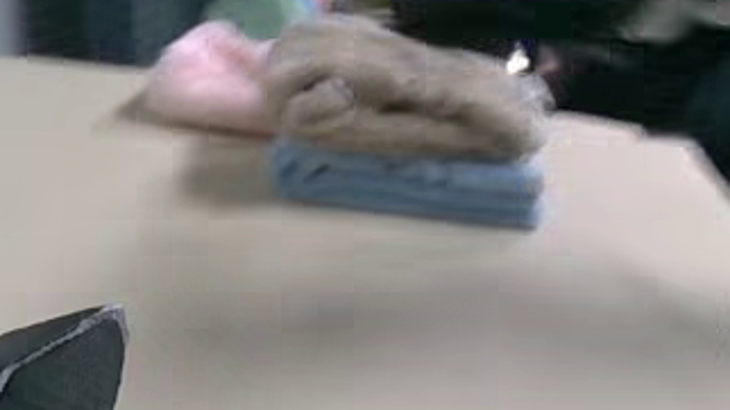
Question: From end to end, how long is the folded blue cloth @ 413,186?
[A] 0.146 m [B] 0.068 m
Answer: [A] 0.146 m

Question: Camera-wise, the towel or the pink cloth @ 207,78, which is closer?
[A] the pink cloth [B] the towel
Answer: [B] the towel

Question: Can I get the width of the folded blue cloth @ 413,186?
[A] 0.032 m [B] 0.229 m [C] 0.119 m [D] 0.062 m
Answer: [A] 0.032 m

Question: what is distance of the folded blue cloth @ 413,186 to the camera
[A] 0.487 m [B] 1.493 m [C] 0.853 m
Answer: [A] 0.487 m

